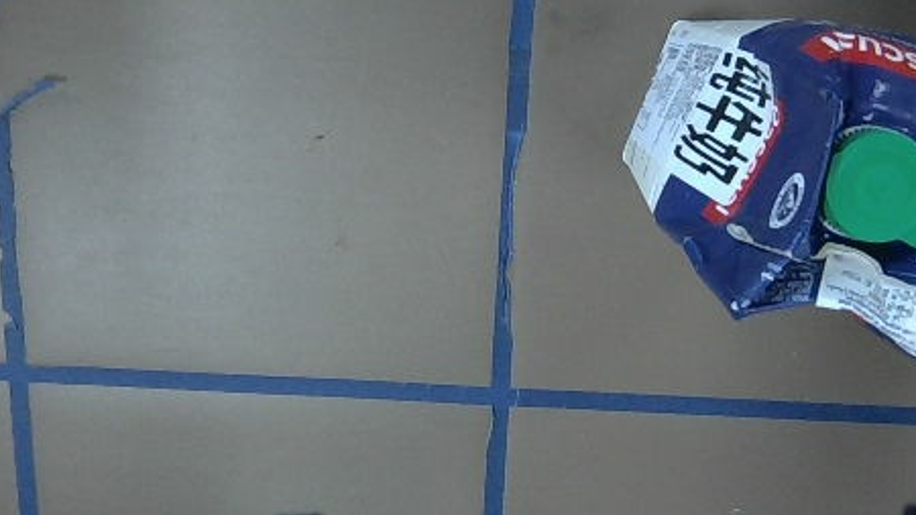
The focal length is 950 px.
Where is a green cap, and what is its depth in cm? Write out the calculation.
Pixel: (884, 194)
Endpoints: (884, 241), (893, 131)
Size in pixels = √((893 - 884)² + (241 - 131)²) = 110 px
Actual size ≈ 3.0 cm
Depth = focal length × actual size / size in pixels = 950 × 3.0 / 110 = 25.9 cm
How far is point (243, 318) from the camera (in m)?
0.468
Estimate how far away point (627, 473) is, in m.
0.490
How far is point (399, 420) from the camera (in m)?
0.482
